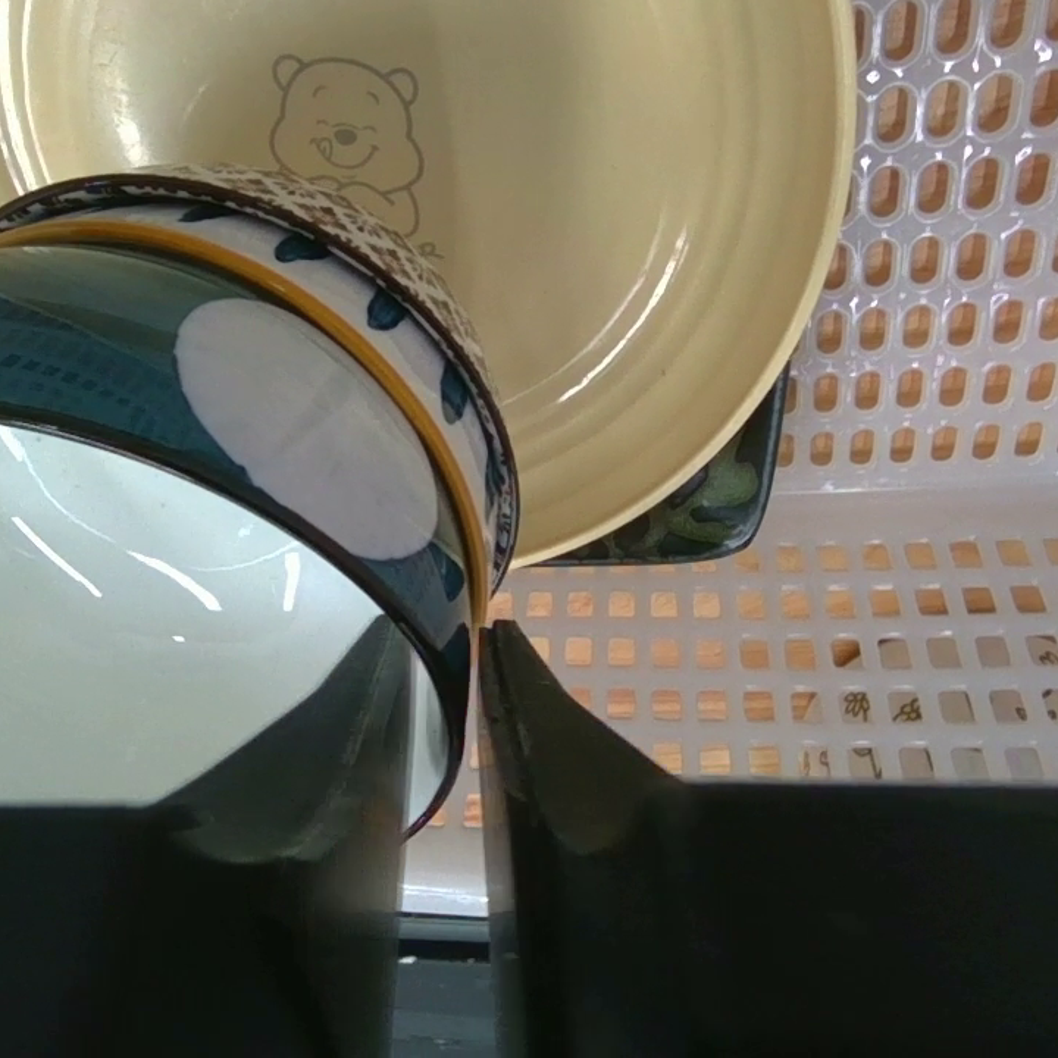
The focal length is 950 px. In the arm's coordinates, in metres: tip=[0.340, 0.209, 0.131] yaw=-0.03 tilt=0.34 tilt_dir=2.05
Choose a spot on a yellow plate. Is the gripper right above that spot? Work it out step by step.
Yellow plate: pixel (595, 144)
Spot straight below the gripper: (513, 375)
Offset right in the picture ≈ 0.015 m
Offset up in the picture ≈ 0.051 m
Picture right, in the arm's axes = (cos(yaw), sin(yaw)) = (cos(-0.03), sin(-0.03)) = (1.000, -0.030)
Picture up, in the arm's axes = (-sin(yaw), cos(yaw)) = (0.030, 1.000)
Move = offset right × picture right + offset up × picture up = 0.015 × (1.000, -0.030) + 0.051 × (0.030, 1.000) = (0.017, 0.051) m
Target = tip + move = (0.340, 0.209) + (0.017, 0.051) = (0.357, 0.260) m
Length of the move = √(0.017² + 0.051²) = 0.054 m
Lined up (within 0.02 m)? 0.054 ≥ 0.02, so no
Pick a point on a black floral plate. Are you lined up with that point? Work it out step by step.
Black floral plate: pixel (700, 526)
Spot straight below the gripper: (513, 375)
Offset right in the picture ≈ 0.047 m
Offset up in the picture ≈ -0.031 m
Picture right, in the arm's axes = (cos(yaw), sin(yaw)) = (cos(-0.03), sin(-0.03)) = (1.000, -0.030)
Picture up, in the arm's axes = (-sin(yaw), cos(yaw)) = (0.030, 1.000)
Move = offset right × picture right + offset up × picture up = 0.047 × (1.000, -0.030) + (-0.031) × (0.030, 1.000) = (0.046, -0.032) m
Target = tip + move = (0.340, 0.209) + (0.046, -0.032) = (0.386, 0.177) m
Length of the move = √(0.046² + (-0.032)²) = 0.056 m
Lined up (within 0.02 m)? 0.056 ≥ 0.02, so no
